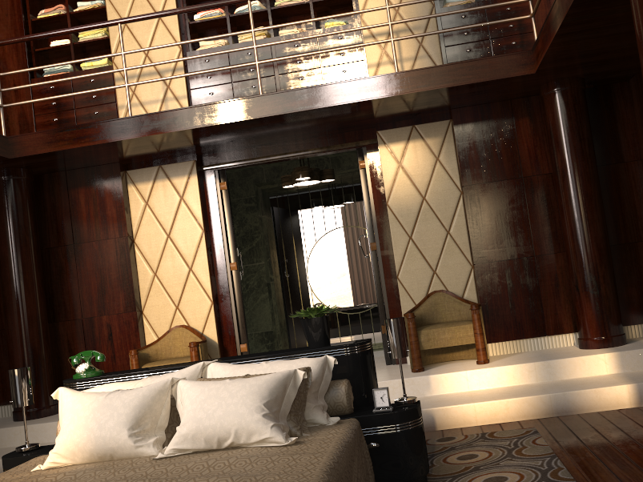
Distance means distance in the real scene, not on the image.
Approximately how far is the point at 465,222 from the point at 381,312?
1.00 m

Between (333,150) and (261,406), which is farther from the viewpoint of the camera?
(333,150)

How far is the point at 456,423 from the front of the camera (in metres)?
4.27

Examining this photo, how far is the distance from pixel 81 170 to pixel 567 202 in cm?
383

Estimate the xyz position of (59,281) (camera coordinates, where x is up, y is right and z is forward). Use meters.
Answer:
(-0.33, -2.13, 5.86)

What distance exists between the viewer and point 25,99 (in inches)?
242

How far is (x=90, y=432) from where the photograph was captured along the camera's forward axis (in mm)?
2749

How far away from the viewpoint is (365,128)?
5.77 m

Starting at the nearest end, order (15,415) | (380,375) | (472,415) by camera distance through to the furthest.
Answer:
(472,415), (380,375), (15,415)

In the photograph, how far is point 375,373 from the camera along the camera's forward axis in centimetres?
349

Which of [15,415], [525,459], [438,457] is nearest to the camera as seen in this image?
[525,459]

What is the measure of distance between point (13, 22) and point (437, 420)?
15.9 feet

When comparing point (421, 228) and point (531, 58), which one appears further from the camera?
point (421, 228)

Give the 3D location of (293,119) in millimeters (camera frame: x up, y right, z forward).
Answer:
(884, -203, 5194)

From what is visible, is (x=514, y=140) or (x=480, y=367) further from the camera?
(x=514, y=140)

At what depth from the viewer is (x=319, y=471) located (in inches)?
85.2

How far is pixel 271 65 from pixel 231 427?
3.87 m

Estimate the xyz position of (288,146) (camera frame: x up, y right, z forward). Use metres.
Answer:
(0.78, -0.27, 5.88)

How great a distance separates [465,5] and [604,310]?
2639mm

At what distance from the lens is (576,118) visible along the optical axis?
4.98 m

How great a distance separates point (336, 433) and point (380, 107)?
3018 mm

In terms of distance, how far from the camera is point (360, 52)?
5769 mm

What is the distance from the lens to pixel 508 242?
536 cm
